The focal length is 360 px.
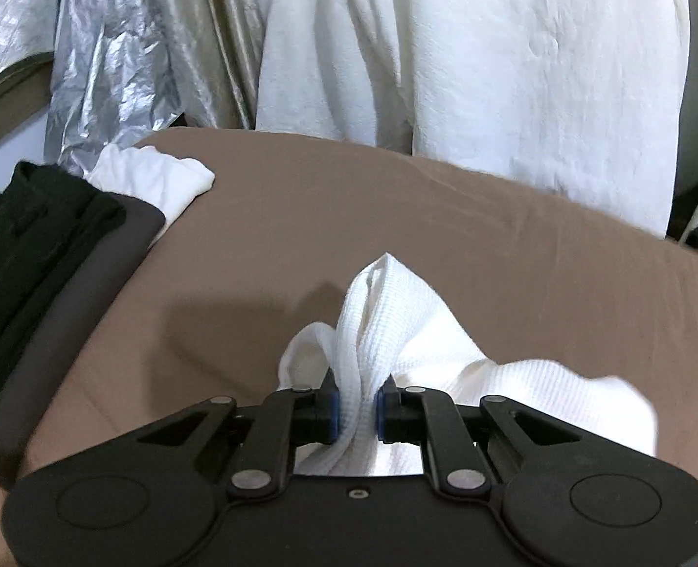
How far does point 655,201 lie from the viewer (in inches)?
17.89

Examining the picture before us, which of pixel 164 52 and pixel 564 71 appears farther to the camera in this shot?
pixel 164 52

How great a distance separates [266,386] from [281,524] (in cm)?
22.4

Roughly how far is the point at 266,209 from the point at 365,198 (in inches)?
4.43

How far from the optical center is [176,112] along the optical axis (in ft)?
3.141

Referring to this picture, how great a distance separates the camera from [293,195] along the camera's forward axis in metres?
0.415

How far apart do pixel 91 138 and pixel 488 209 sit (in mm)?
1004

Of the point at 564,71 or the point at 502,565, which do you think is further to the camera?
the point at 564,71

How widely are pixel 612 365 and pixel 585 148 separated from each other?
0.409 m

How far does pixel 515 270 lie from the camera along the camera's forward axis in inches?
11.86

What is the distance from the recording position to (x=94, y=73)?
70.6cm

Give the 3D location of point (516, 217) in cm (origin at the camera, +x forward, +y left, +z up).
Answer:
(34.5, -17.2, 6.9)

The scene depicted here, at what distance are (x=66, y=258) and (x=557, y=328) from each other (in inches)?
19.29

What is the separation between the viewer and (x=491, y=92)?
48.7 cm

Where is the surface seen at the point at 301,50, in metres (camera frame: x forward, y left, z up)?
(0.660, 0.104, 0.496)

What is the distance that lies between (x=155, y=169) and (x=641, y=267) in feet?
1.916

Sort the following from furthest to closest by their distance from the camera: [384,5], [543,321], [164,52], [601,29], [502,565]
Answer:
1. [164,52]
2. [384,5]
3. [601,29]
4. [543,321]
5. [502,565]

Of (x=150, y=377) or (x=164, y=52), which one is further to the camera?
(x=164, y=52)

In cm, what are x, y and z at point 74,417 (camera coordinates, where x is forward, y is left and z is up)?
(25.5, 25.9, -12.1)

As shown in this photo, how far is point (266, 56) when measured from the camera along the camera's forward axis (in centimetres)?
69.5

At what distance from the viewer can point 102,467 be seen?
5.1 cm

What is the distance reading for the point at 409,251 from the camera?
33.1cm

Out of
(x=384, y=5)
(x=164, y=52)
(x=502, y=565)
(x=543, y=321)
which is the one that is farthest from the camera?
(x=164, y=52)
